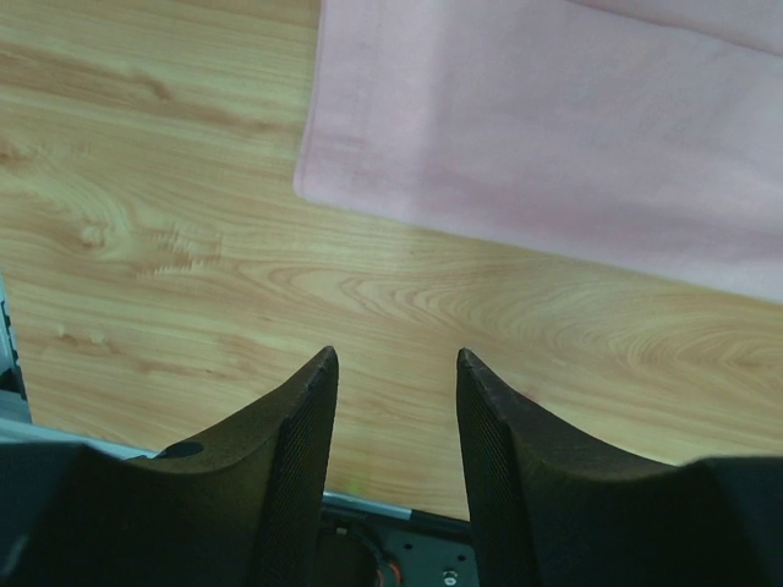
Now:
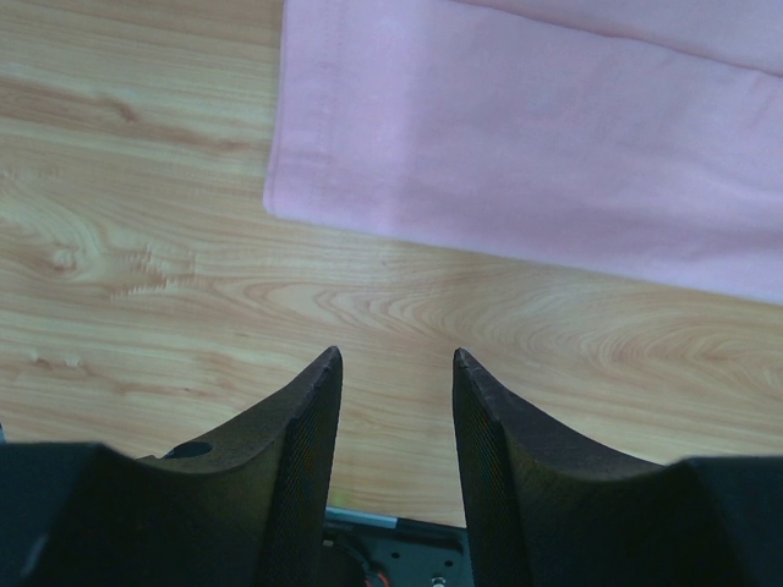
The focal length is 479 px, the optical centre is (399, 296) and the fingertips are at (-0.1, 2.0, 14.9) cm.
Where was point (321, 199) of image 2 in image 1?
[351, 185]
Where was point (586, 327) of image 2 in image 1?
[616, 326]
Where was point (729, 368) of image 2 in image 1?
[764, 375]
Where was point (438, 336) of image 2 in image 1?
[462, 329]
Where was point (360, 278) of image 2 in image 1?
[387, 266]
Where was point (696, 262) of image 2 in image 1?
[737, 264]
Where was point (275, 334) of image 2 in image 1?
[299, 320]
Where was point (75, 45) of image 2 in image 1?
[112, 21]
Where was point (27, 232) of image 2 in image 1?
[58, 208]
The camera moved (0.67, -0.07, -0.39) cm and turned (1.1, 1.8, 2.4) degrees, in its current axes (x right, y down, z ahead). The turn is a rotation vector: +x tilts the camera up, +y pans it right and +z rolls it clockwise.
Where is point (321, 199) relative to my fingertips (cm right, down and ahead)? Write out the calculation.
Match in image 1: (351, 185)
Lens distortion: small
Corrected for the turn = (351, 185) rotated by (-1.1, -1.8, -2.4) degrees = (332, 197)
Parallax in x = 332 - 321 = 11 px
Pixels from centre = 332 - 399 = -67 px
Depth = (focal length * move right - pixels from centre * move ahead) / parallax = (479 * 0.67 - (-67) * (-0.39)) / 11 = (320.93 - 26.13) / 11 = 294.8 / 11 = 26.8 cm
Right of the camera = (x - centre x) * depth / focal length = (321 - 399) * 26.8 / 479 = -4.4 cm
Down from the camera = (y - centre y) * depth / focal length = (199 - 296) * 26.8 / 479 = -5.4 cm
From the fingertips = (right, down, depth) - fingertips = (-4.4, -5.4, 26.8) - (-0.1, 2.0, 14.9) = (-4.3, -7.4, 11.9) cm
Between the fingers? no
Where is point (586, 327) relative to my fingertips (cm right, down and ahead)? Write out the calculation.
Match in image 1: (616, 326)
Lens distortion: small
Corrected for the turn = (616, 326) rotated by (-1.1, -1.8, -2.4) degrees = (600, 326)
Parallax in x = 600 - 586 = 14 px
Pixels from centre = 600 - 399 = 201 px
Depth = (focal length * move right - pixels from centre * move ahead) / parallax = (479 * 0.67 - 201 * (-0.39)) / 14 = (320.93 - (-78.39)) / 14 = 399.32 / 14 = 28.5 cm
Right of the camera = (x - centre x) * depth / focal length = (586 - 399) * 28.5 / 479 = 11.1 cm
Down from the camera = (y - centre y) * depth / focal length = (327 - 296) * 28.5 / 479 = 1.8 cm
From the fingertips = (right, down, depth) - fingertips = (11.1, 1.8, 28.5) - (-0.1, 2.0, 14.9) = (11.2, -0.2, 13.6) cm
Between the fingers? no
